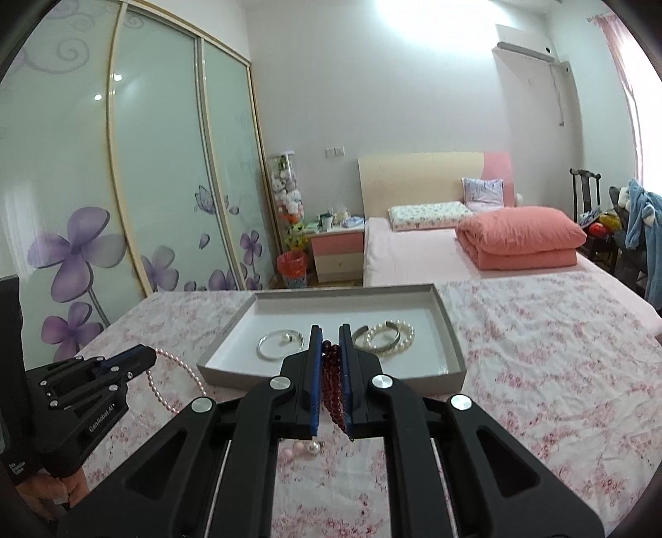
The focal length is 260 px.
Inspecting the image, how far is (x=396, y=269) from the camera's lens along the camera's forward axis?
127.8 cm

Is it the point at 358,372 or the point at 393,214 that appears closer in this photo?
the point at 358,372

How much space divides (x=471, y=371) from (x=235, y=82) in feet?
7.999

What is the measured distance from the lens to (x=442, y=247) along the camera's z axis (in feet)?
4.743

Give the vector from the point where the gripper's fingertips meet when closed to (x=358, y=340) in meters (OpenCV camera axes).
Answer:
(0.037, 0.063, 0.213)

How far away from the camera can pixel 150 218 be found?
3.276ft

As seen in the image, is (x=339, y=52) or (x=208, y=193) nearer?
(x=208, y=193)

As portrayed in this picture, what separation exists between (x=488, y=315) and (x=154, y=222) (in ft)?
4.417

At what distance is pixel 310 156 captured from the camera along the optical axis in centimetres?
217.9

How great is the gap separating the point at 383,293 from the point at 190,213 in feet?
4.322

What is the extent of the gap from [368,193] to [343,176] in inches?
11.11

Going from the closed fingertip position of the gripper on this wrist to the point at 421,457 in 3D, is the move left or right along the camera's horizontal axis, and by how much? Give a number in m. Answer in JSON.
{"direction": "right", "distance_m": 0.021}

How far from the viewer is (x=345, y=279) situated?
219.1 centimetres

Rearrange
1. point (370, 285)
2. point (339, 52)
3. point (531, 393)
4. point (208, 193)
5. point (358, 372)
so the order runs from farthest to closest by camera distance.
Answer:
point (339, 52) → point (208, 193) → point (370, 285) → point (531, 393) → point (358, 372)

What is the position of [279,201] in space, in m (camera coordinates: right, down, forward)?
(-0.450, -0.597, 2.189)

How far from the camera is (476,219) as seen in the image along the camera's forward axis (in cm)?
119.5

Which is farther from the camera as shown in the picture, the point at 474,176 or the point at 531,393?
the point at 474,176

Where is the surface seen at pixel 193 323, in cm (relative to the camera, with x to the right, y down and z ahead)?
(-27.5, 11.1, 45.3)

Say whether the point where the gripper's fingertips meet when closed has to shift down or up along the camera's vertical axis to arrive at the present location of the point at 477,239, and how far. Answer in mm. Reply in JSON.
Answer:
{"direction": "up", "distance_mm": 179}

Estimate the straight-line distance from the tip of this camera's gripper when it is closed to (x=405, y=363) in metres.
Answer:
0.204

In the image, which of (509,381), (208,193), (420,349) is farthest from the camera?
(208,193)

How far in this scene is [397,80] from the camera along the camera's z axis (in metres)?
1.778

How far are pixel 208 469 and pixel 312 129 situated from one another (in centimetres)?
242.7

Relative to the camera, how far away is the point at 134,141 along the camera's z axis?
2.725ft

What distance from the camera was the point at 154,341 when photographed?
1.315ft

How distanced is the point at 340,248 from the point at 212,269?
41.09 inches

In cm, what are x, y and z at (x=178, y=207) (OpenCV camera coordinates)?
(-84.1, -33.4, 120.2)
